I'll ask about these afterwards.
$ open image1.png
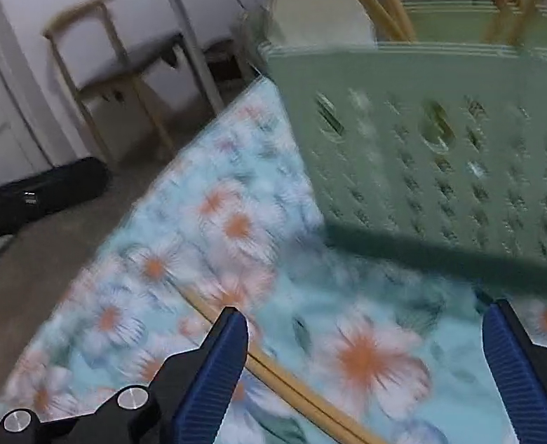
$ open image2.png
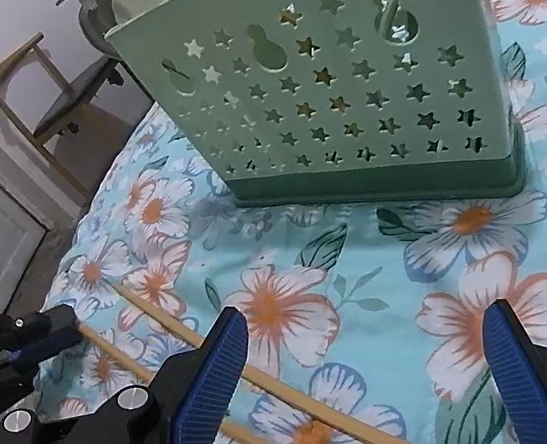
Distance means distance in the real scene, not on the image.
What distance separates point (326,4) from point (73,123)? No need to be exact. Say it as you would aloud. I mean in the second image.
one hundred fifty-eight centimetres
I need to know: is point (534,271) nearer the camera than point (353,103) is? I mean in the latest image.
yes
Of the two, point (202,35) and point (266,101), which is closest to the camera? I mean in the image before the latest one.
point (266,101)
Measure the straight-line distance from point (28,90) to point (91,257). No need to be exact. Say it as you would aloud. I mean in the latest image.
one hundred sixty-seven centimetres
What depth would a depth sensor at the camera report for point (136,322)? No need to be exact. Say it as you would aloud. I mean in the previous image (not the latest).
twenty-nine centimetres
